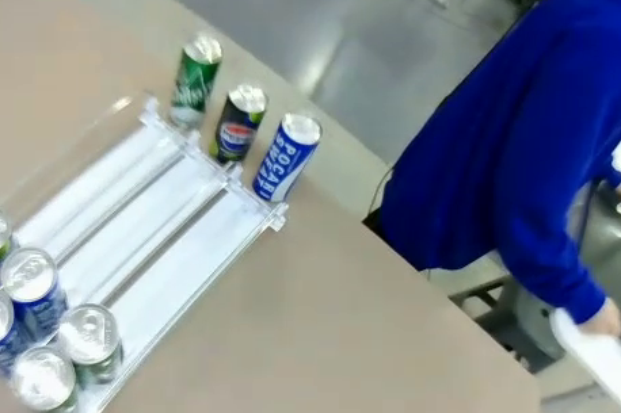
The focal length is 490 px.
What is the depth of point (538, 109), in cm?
60.7
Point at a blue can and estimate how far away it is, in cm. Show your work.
Pixel: (297, 137)
Endpoints: (269, 149), (303, 165)
Size in pixels = √((303 − 269)² + (165 − 149)²) = 38 px
True size ≈ 4.6 cm
Distance = focal length × true size / size in pixels = 490 × 4.6 / 38 = 59.3 cm
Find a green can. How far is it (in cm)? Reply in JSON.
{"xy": [201, 56], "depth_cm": 54.1}
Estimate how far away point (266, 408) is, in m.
0.548
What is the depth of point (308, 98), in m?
2.020
